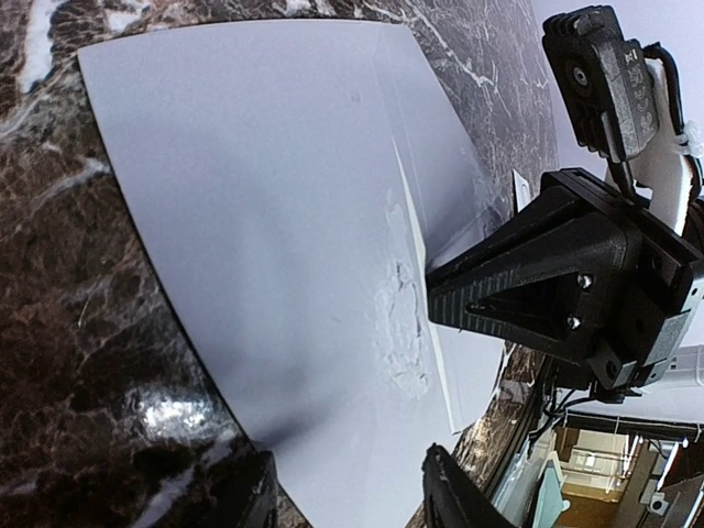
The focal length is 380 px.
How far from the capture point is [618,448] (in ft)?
13.564

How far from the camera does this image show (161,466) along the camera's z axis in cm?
7.0

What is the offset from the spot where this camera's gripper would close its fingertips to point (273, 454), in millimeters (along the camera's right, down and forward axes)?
(-22, -2, 2)

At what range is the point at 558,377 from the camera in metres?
0.490

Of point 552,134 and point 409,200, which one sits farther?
point 552,134

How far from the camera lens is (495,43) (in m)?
0.265

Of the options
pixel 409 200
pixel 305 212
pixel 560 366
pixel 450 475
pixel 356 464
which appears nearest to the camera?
pixel 450 475

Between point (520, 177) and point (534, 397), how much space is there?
0.292 meters

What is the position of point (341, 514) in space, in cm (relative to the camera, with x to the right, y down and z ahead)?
(0.0, 9.2, 11.9)

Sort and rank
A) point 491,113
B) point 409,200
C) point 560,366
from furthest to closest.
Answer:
point 560,366, point 491,113, point 409,200

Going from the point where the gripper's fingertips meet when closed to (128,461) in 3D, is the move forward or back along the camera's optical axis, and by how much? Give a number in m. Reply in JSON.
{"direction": "back", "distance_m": 0.029}

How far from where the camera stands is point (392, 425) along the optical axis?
14.0 centimetres

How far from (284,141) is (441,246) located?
0.098 metres

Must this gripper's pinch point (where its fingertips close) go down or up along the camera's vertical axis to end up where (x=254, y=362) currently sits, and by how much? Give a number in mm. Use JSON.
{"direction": "up", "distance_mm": 30}

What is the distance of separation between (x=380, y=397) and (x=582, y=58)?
0.140 metres

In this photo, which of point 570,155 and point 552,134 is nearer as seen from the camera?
point 552,134

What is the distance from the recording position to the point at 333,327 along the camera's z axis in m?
0.112

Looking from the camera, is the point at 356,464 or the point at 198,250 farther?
the point at 356,464

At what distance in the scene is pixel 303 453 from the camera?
10.3 centimetres

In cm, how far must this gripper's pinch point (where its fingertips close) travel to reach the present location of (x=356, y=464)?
3.6

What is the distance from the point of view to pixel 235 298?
0.085 meters

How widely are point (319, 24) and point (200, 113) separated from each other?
0.057 m

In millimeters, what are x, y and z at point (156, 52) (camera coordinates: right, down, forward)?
(-40, -46, 65)

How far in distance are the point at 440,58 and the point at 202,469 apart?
0.665 ft

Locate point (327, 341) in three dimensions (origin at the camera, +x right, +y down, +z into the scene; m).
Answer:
(-0.005, 0.022, 0.110)

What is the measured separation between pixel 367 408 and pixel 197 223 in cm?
8.7

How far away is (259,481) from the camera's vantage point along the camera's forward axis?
7.5cm
